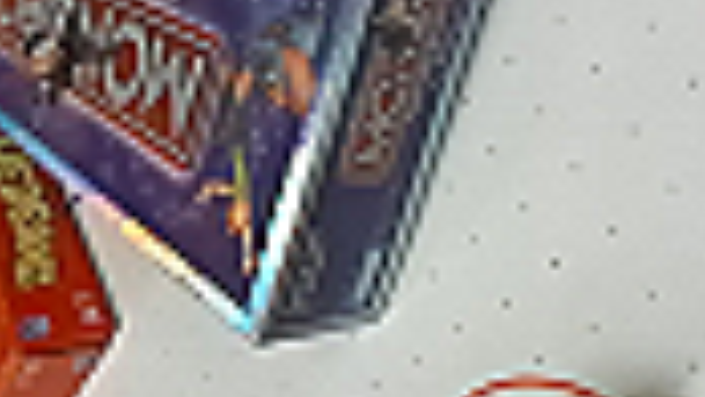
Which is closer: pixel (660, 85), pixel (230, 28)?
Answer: pixel (660, 85)
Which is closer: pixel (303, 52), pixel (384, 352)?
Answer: pixel (303, 52)
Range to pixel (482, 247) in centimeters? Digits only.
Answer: 27.9
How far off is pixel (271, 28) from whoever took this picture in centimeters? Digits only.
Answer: 26.8
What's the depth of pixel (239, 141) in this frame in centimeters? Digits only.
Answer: 28.2
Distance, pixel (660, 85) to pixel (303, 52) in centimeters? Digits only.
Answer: 12.2
